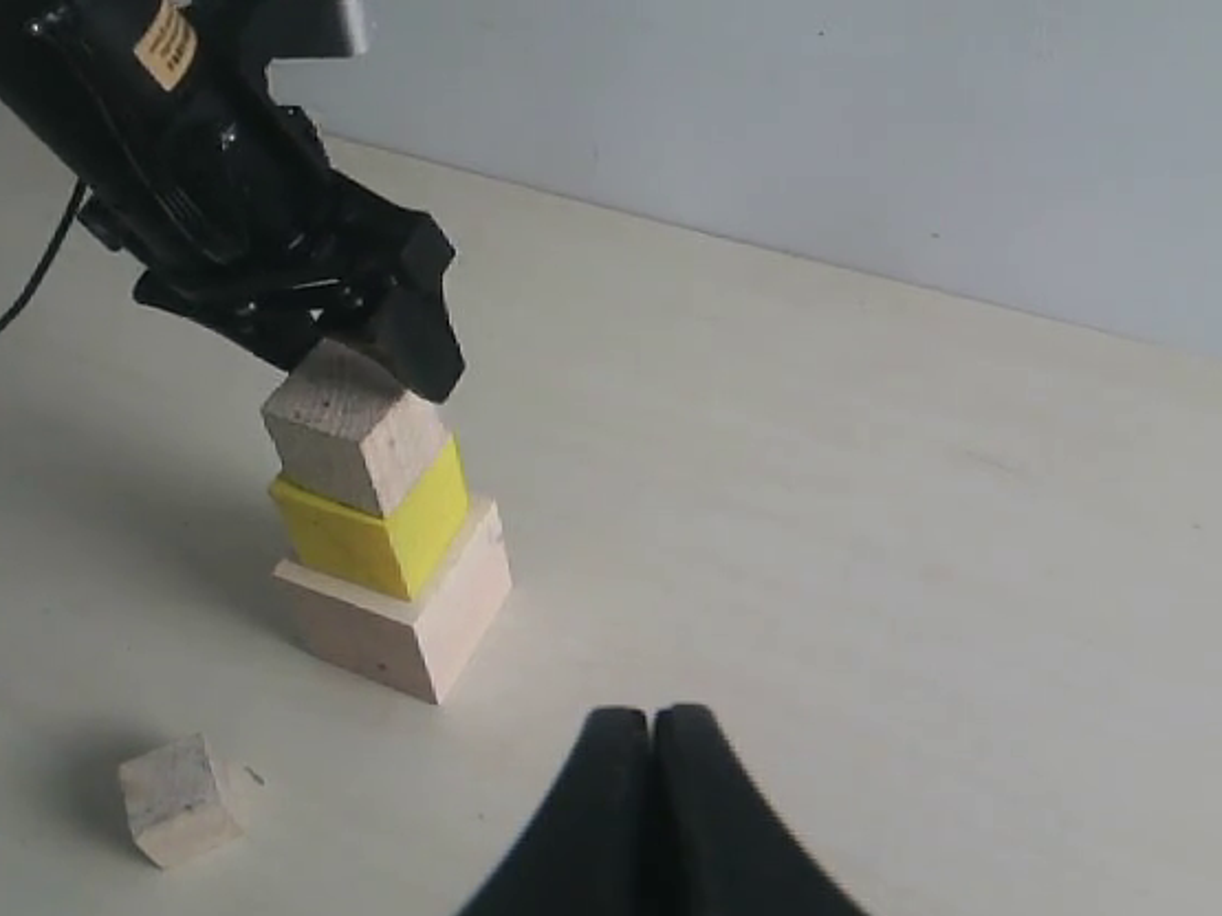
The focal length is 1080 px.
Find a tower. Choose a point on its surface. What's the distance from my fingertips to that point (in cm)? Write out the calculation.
Where the fingertips would meet: at (651, 791), depth ≈ 12.0 cm
Tower: at (388, 540), depth ≈ 46.7 cm
Ahead = object depth - fingertip depth = 46.7 - 12.0 = 34.7 cm
Right of the fingertips ≈ -10.8 cm
Down from the fingertips ≈ -1.1 cm
Distance = √(ahead² + right² + down²) = √(34.7² + (-10.8)² + (-1.1)²) = 36.4 cm
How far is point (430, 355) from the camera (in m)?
0.421
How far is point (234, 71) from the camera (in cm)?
33.6
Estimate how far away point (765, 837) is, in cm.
8.8
